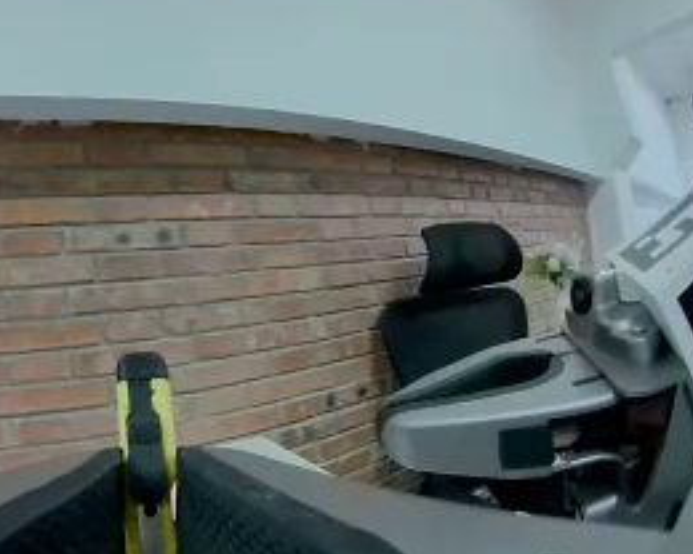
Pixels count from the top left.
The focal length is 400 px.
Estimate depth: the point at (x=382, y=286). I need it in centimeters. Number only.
117.9

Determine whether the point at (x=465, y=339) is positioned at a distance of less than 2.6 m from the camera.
yes

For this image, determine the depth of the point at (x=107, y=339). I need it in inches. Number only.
25.9

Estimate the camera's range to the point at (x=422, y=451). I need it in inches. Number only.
7.1

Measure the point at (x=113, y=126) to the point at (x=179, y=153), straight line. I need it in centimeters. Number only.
15.6

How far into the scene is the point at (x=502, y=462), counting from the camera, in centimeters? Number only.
16.7

